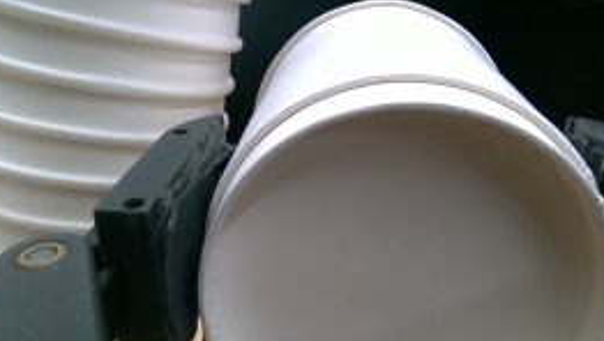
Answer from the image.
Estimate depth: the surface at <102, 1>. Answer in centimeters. About 13.7 centimeters.
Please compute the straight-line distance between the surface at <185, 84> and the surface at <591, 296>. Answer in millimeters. About 124 millimeters.
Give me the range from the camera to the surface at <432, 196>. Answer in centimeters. About 7.9 centimeters.
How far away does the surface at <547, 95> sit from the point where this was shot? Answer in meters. About 1.016 meters.
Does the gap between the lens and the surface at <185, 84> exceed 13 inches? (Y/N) N.
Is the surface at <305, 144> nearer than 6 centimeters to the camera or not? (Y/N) N.
